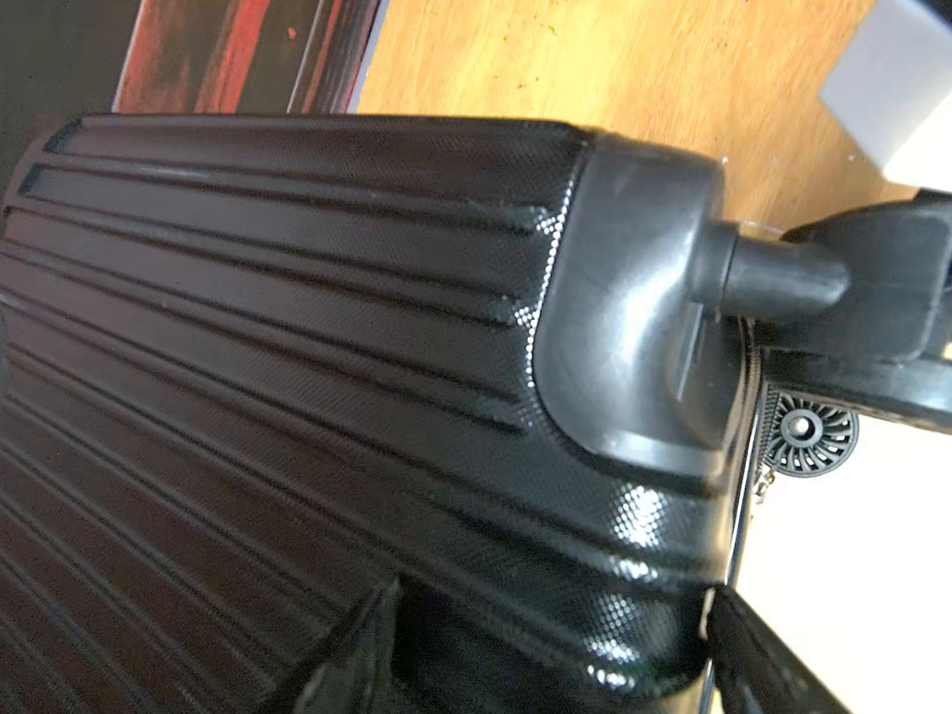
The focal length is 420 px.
As shown by the wrist cam, the gripper reaches the top shell located at [249, 311] in aim by moving up.
The left-right offset of the top shell located at [249, 311] with respect to the end effector is 83 mm left.
Along where the gripper points, the separation between its tips and the top shell located at [249, 311] is 53 mm.
